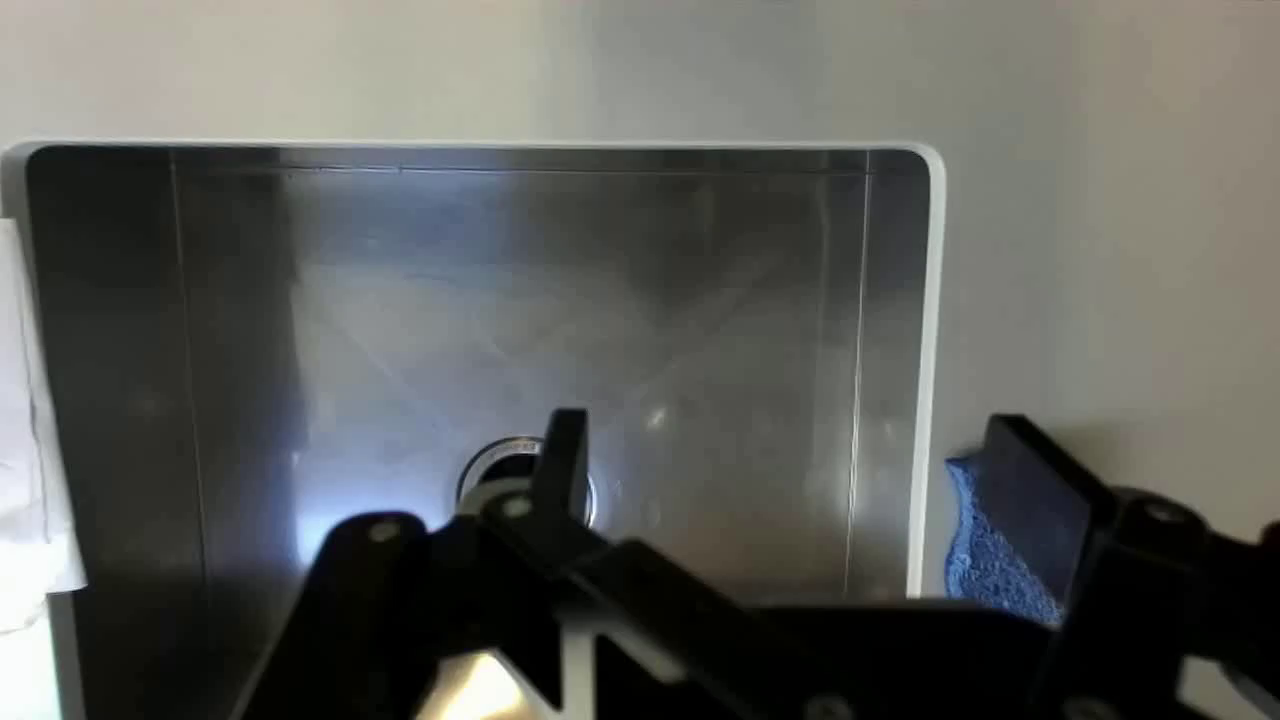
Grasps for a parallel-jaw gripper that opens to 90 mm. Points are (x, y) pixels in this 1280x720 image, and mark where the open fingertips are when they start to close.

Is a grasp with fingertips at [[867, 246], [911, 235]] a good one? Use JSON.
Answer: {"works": false, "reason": "misses"}

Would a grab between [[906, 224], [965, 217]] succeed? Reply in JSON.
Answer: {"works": true}

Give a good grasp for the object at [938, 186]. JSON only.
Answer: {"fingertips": [[906, 209], [963, 198]]}

